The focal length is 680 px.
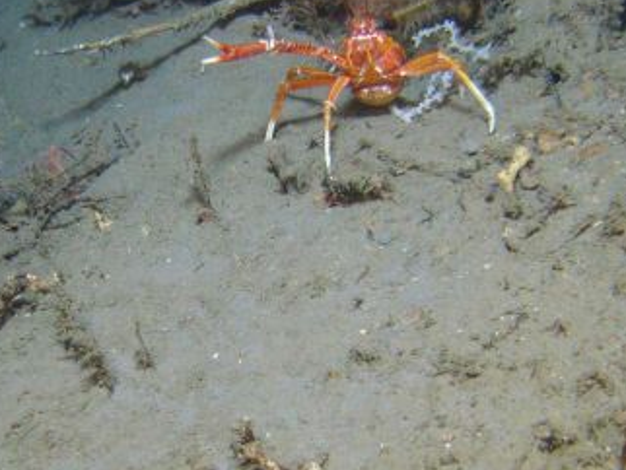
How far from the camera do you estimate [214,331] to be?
334 cm

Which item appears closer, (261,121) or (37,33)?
(261,121)

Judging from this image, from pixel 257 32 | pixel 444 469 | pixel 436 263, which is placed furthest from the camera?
pixel 257 32

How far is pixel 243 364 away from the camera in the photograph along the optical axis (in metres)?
3.13

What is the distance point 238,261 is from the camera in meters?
3.71

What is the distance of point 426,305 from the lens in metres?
3.14

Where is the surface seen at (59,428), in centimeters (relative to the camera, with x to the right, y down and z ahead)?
(-118, 90, 303)

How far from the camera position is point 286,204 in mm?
4016

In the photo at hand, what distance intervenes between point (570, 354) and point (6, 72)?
556cm

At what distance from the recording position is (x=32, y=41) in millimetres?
6531

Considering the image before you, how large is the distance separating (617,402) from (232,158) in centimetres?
275

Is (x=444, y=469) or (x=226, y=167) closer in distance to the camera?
(x=444, y=469)

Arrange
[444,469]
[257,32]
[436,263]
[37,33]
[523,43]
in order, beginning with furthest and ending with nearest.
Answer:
1. [37,33]
2. [257,32]
3. [523,43]
4. [436,263]
5. [444,469]

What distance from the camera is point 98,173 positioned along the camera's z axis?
15.7ft

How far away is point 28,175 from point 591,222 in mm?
3665

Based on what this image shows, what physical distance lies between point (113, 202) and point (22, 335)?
116cm

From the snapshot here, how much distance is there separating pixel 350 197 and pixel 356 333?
3.26 feet

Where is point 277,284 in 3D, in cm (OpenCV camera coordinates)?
(-19, 26, 349)

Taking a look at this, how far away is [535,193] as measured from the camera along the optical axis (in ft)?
11.6

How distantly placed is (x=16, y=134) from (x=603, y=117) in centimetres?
435

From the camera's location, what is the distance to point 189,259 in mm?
3810

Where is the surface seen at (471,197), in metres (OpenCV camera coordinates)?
(0.82, -0.19, 3.65)

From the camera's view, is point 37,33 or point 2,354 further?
point 37,33
